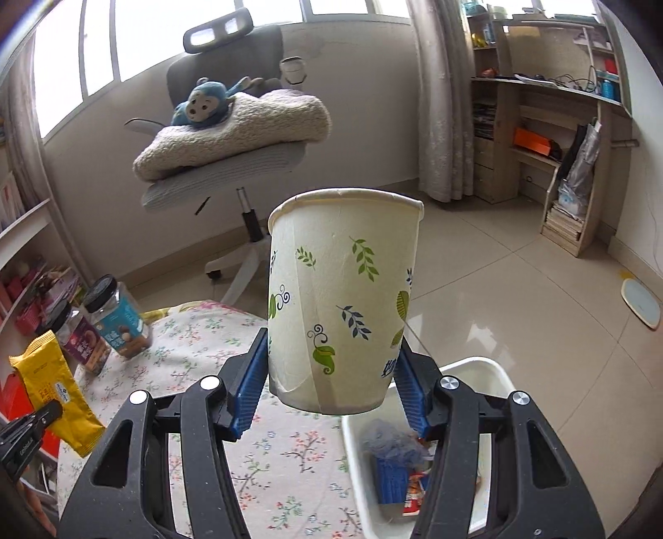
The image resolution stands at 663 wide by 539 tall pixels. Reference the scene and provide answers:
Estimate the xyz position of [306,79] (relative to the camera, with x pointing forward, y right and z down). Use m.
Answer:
(0.977, -0.120, -0.924)

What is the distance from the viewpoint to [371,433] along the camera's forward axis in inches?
12.45

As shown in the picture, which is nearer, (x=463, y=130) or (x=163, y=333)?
(x=163, y=333)

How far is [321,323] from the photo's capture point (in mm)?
85

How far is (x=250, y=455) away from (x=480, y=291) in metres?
0.798

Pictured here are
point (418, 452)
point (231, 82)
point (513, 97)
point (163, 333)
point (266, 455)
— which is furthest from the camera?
point (513, 97)

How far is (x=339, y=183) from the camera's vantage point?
1.330m

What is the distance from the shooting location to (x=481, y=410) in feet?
0.208

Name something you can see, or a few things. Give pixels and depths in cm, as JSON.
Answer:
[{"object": "white bin", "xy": [468, 366], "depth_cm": 30.0}, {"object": "white paper cup", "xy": [341, 299], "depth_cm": 8.3}]

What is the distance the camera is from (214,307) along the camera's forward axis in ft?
1.688

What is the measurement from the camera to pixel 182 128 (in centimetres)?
53.7

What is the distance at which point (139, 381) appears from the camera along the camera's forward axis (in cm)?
34.7

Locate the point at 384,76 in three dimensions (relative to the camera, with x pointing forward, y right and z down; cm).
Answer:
(105.4, 28.1, -103.9)

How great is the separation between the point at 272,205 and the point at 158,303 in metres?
0.768

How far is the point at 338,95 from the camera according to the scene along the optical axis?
1064 millimetres

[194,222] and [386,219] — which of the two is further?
[194,222]

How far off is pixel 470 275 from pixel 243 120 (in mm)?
849

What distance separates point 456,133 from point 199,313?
1316mm
